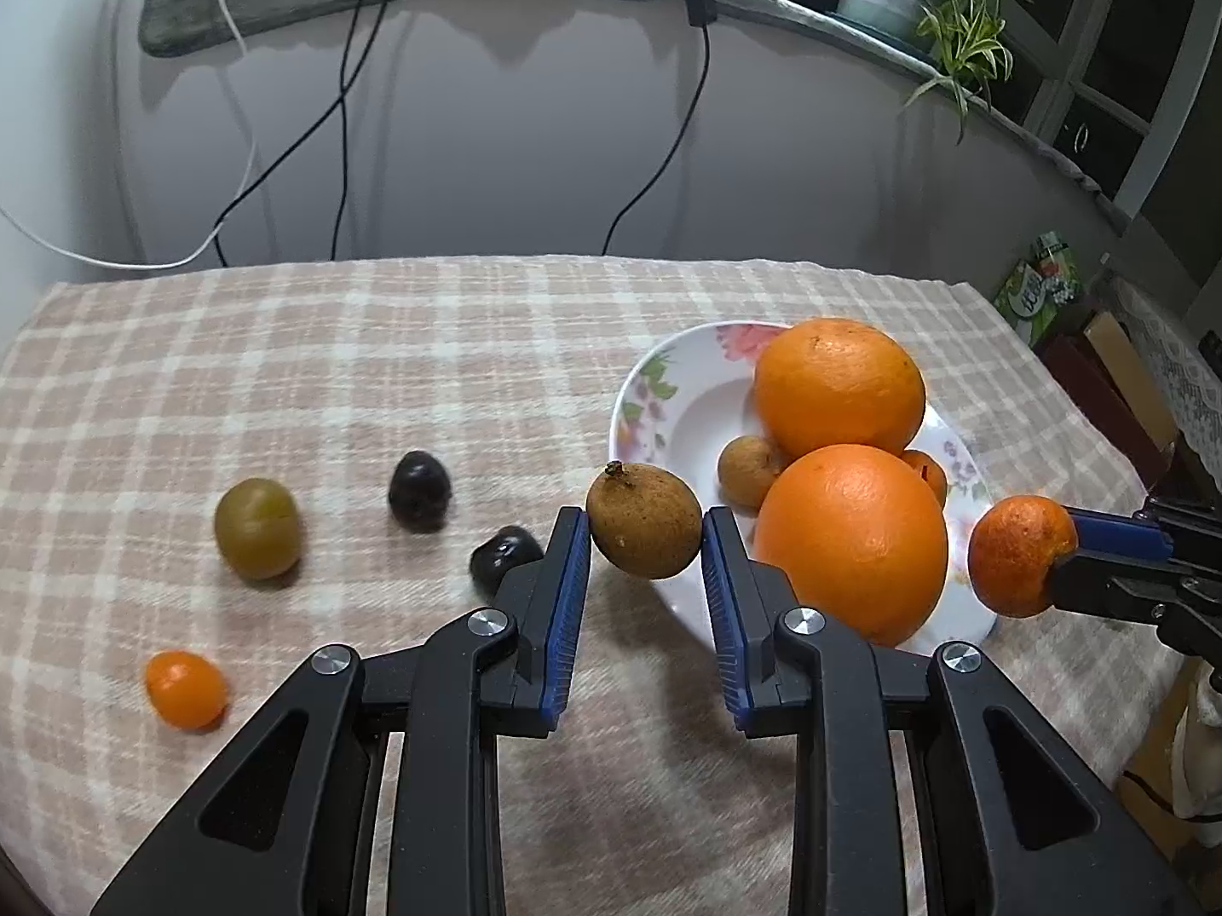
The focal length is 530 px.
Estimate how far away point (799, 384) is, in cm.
18.7
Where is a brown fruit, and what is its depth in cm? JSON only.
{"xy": [644, 512], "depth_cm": 11.7}
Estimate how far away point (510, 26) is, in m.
0.319
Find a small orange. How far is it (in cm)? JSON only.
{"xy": [1023, 535], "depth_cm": 11.8}
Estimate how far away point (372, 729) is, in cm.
6.2
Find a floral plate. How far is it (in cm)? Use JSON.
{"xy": [682, 404], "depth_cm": 21.4}
